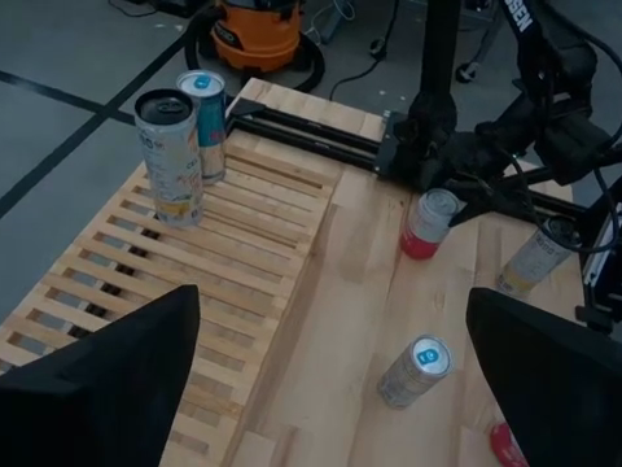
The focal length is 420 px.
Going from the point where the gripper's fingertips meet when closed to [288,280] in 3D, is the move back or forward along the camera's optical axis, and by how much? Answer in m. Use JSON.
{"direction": "forward", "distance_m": 0.373}

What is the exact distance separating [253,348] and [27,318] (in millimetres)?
226

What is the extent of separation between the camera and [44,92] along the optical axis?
206.7 cm

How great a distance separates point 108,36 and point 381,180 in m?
2.335

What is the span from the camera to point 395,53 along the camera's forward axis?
2811mm

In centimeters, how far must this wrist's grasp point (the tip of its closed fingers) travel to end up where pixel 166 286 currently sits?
38.7

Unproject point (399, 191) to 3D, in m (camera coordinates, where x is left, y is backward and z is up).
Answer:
(-0.176, -0.837, 0.084)

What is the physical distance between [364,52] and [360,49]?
0.037 m

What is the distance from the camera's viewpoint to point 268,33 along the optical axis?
7.162 feet

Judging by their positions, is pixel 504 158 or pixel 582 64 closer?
pixel 582 64

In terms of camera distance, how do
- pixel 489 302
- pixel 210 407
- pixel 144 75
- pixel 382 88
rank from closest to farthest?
pixel 489 302, pixel 210 407, pixel 144 75, pixel 382 88

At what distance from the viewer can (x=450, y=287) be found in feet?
2.340

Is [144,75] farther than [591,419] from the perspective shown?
Yes

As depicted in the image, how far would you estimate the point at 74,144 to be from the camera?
1.885 meters

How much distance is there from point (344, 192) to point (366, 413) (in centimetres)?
40.5

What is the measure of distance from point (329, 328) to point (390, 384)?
0.127 meters

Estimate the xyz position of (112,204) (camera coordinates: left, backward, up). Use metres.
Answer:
(0.245, -0.511, 0.036)

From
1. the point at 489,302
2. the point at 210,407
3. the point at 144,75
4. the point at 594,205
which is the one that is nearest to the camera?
the point at 489,302

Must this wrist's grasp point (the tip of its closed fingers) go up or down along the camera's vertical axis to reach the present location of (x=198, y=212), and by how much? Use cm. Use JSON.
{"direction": "up", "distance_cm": 4.5}

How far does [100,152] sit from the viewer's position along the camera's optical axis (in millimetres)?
1875

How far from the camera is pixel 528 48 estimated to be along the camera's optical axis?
53.1 centimetres

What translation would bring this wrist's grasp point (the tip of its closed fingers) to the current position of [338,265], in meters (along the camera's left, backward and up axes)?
(-0.038, -0.598, -0.033)

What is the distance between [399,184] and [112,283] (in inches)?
22.93

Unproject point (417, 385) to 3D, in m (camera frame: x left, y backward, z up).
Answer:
(-0.128, -0.502, -0.183)

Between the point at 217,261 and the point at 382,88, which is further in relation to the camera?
the point at 382,88

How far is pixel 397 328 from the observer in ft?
2.139

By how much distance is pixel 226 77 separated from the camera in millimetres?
2319
